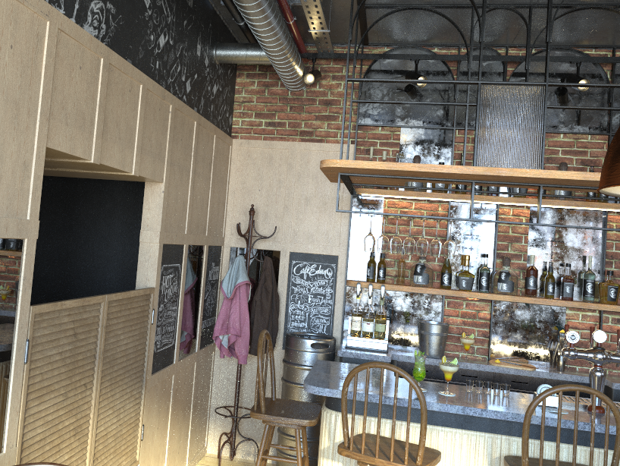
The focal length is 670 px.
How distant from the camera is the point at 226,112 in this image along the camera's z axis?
5189 millimetres

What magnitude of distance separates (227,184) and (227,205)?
173mm

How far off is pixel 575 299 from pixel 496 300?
58 centimetres

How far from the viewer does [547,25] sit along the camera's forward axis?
148 inches

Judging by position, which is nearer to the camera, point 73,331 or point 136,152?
point 73,331

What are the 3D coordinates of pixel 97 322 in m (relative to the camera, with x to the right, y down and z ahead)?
(-0.99, 0.42, 3.07)

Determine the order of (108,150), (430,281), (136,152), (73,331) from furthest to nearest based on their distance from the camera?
(430,281) → (136,152) → (108,150) → (73,331)

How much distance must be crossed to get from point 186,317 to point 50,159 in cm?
191

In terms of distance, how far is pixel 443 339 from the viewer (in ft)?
16.4

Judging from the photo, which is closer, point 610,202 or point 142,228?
point 142,228

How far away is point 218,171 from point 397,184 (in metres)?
1.46

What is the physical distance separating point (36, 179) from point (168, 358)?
207cm

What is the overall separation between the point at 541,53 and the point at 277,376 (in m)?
3.15

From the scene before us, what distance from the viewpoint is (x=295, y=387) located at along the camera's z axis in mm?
4922

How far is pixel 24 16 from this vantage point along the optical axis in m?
2.21

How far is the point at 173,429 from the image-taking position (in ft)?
14.5

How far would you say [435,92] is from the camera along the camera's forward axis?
17.2 ft

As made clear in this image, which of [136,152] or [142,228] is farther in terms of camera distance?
[142,228]

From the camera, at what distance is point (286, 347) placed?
502cm

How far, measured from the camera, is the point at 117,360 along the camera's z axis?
334cm

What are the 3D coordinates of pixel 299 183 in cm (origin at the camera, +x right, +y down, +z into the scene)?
(-9, -40, 534)

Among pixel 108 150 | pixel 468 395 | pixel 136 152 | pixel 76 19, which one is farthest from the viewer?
pixel 468 395

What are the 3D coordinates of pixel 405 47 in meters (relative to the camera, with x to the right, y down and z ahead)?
(0.74, -1.45, 5.27)
